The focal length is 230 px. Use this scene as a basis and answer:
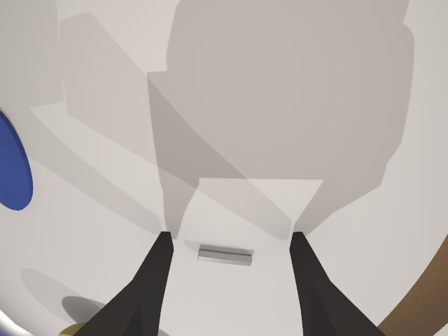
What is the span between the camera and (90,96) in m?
0.094

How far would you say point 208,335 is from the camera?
19.4cm

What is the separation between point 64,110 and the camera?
0.317ft

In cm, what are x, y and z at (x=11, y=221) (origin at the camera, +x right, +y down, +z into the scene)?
(-19.4, 4.9, 14.2)

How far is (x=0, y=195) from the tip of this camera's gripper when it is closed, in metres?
0.188

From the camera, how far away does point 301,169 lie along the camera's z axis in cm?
10.5

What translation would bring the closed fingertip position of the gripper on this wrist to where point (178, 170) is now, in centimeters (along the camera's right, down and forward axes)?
(-2.6, -4.0, -1.4)

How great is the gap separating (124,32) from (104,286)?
0.634 ft

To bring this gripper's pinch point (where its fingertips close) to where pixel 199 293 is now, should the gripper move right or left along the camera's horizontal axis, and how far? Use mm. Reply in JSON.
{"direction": "left", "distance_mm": 23}

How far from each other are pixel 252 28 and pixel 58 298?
324 millimetres

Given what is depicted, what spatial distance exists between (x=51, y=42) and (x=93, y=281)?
0.185 meters

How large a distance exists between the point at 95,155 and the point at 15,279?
0.963ft

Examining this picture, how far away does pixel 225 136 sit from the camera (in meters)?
0.100

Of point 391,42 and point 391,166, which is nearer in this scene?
point 391,42

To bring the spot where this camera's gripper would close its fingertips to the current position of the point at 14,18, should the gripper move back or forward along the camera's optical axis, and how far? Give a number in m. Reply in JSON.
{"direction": "back", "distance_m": 0.051}

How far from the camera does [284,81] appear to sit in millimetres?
88

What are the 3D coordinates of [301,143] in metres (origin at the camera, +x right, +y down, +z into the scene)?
(0.035, -0.011, 0.099)

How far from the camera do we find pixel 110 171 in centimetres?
11.1

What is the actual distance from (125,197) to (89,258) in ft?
0.263

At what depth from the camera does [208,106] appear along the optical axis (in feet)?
0.309

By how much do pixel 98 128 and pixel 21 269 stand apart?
0.247m

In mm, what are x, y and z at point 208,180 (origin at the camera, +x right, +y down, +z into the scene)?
(-7, 6, 110)

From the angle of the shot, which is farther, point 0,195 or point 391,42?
point 0,195

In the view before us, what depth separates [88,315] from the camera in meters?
0.205
